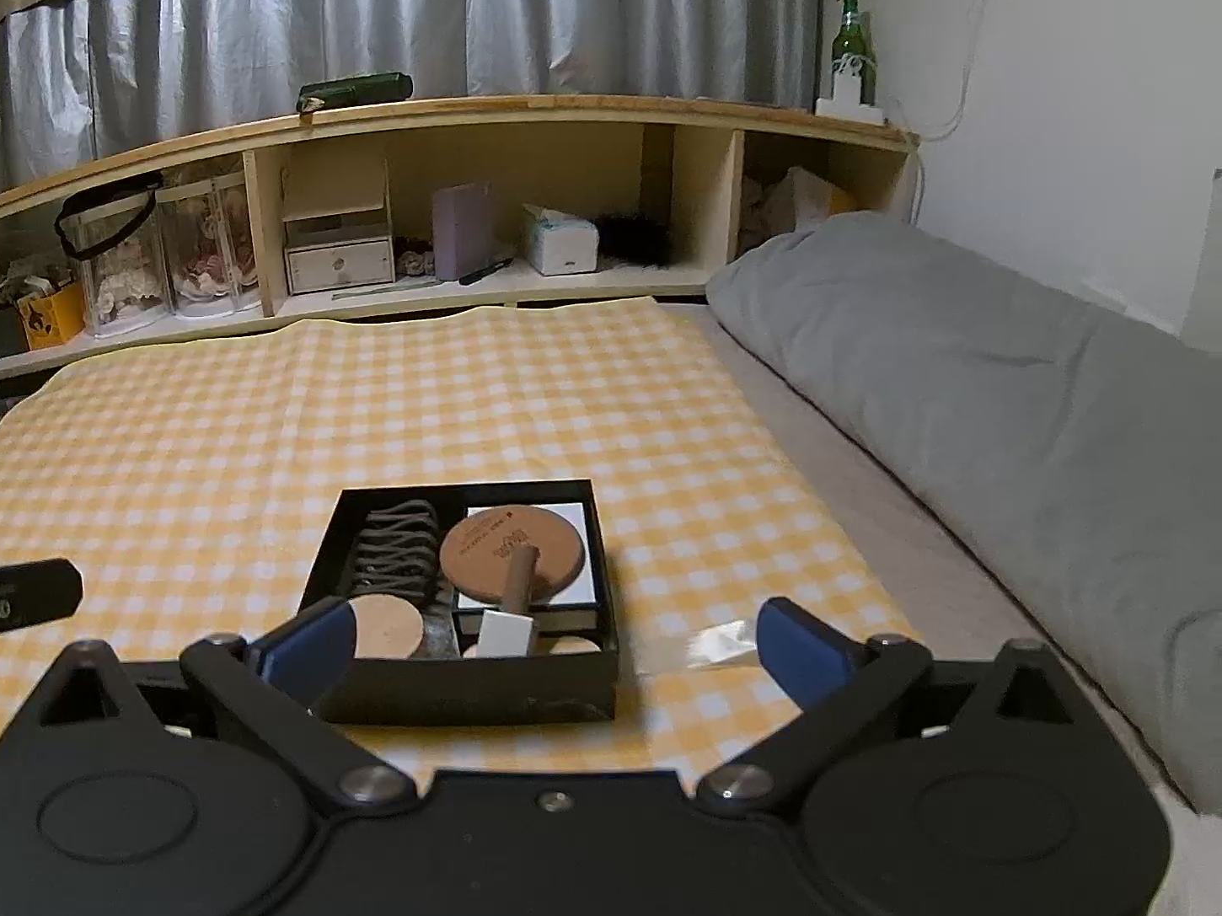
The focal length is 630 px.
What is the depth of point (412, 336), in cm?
81.1
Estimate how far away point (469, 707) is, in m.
0.35
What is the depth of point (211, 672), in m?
0.07
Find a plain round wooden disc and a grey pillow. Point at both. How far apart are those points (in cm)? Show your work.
Plain round wooden disc: pixel (474, 553), depth ≈ 42.1 cm
Grey pillow: pixel (1060, 431), depth ≈ 42.9 cm
Difference across the image ≈ 51.1 cm
Depth difference = 42.9 - 42.1 = 0.8 cm
Total distance = √(difference across the image² + depth difference²) = √(51.1² + 0.8²) = 51.1 cm
